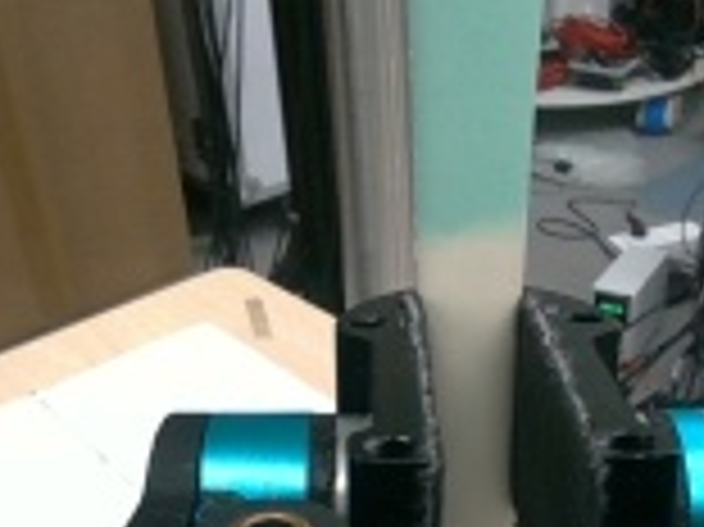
Prompt: Next: the spatula at pixel 474,20 or point 197,252, which is closer to the camera?
Response: the spatula at pixel 474,20

Prompt: Next: point 311,452 or point 270,206, which is closer to the camera?
Response: point 311,452

Prompt: Next: point 601,456 or point 697,52, which is closer to the camera?
Response: point 601,456

